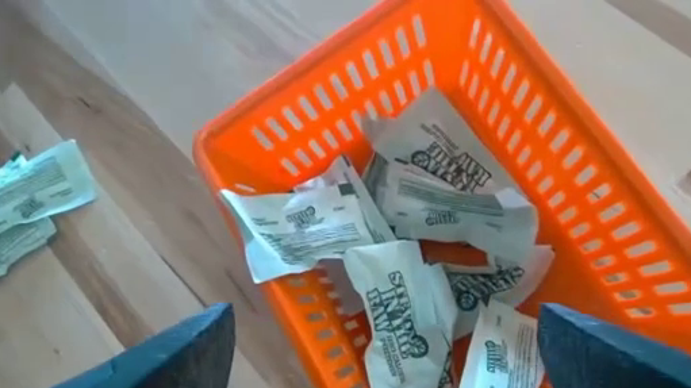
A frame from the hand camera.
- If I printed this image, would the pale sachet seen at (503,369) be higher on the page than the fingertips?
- No.
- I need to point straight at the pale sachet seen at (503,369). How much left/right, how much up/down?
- That's 0.042 m to the right and 0.036 m down.
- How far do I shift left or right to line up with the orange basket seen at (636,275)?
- Should be 0.084 m to the right.
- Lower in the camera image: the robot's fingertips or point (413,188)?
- The robot's fingertips are lower in the camera image.
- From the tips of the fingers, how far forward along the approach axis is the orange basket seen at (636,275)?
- 0.036 m or so.
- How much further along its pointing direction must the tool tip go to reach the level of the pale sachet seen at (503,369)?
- Still 0.029 m.
